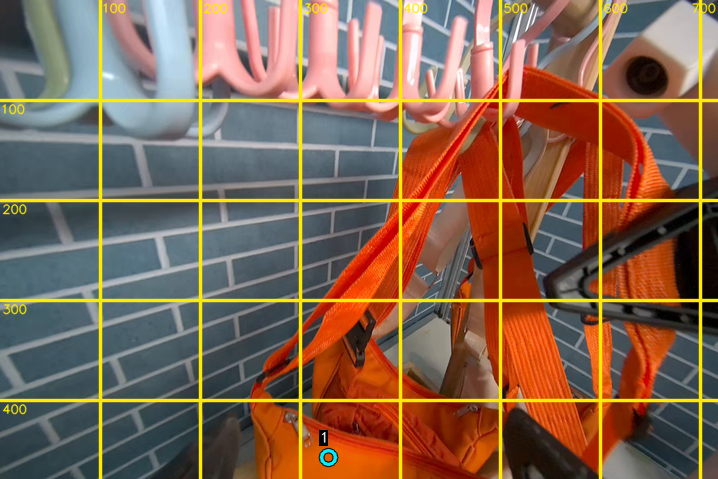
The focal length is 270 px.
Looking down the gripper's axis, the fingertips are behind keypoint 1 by 0.090 meters.
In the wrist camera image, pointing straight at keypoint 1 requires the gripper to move down.
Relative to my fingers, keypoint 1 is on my left.
